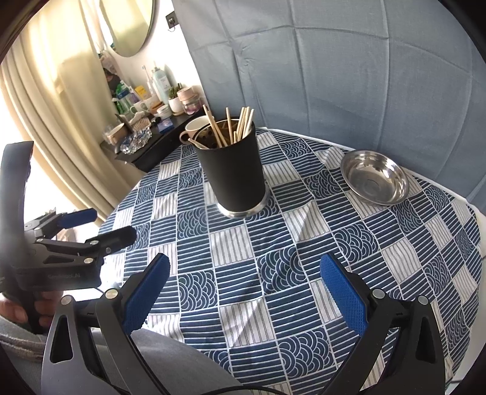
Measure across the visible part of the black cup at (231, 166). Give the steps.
Real span ≈ 19.1 cm
Endpoints: (221, 121), (242, 217)
Span in pixels = √((242 − 221)² + (217 − 121)²) = 98 px
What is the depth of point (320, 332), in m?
0.209
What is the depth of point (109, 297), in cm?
6.2
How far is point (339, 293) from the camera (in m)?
0.078
